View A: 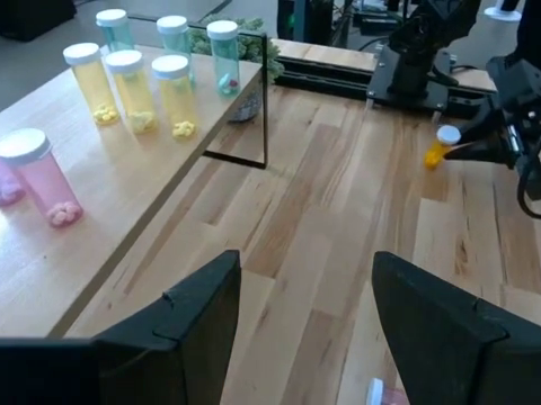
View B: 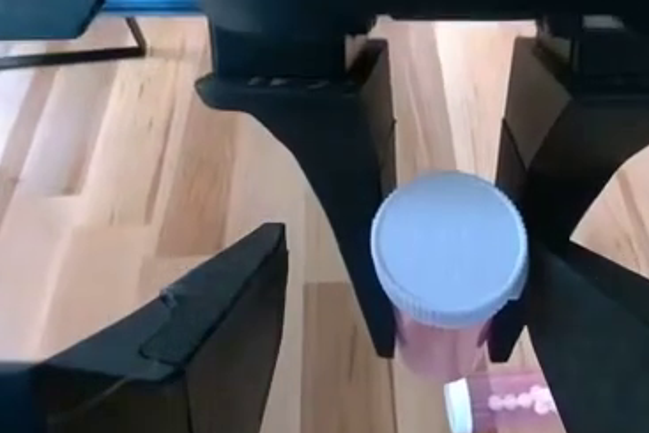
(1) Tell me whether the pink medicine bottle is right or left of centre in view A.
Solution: left
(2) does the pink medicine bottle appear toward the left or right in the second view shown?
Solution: right
